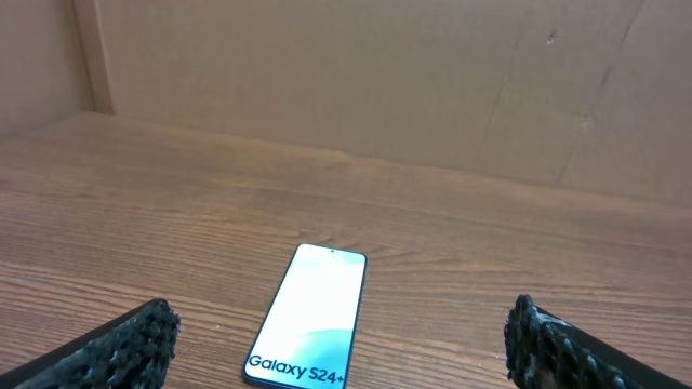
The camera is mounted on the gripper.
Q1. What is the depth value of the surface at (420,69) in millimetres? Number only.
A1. 553

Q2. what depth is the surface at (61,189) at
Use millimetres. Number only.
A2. 427

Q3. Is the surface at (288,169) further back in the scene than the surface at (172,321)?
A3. Yes

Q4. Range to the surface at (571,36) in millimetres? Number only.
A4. 506

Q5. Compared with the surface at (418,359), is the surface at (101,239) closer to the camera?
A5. No

